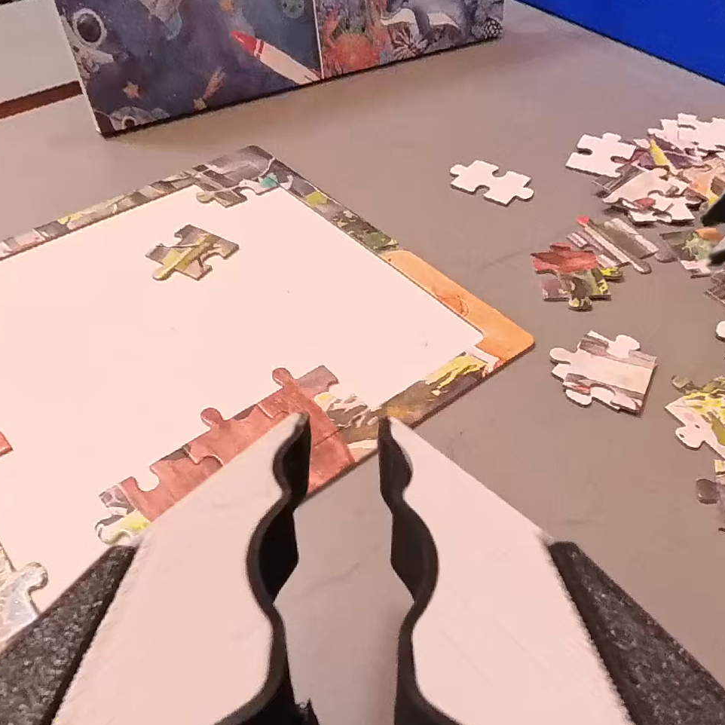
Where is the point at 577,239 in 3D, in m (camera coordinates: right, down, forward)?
(0.108, -0.058, 0.326)

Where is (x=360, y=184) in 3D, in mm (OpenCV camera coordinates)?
(-1, -93, 362)

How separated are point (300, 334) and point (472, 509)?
182 millimetres

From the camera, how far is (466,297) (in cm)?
29.2

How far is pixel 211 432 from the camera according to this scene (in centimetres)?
23.3

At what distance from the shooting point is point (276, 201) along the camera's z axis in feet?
1.140

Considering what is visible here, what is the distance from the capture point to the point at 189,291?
0.292 metres

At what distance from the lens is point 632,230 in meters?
0.333

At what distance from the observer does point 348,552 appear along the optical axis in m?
0.196

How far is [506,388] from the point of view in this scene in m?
0.254

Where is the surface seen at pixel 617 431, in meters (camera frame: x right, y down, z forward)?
(0.099, 0.029, 0.237)

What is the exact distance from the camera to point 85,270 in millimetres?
302

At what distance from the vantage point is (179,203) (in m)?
0.344
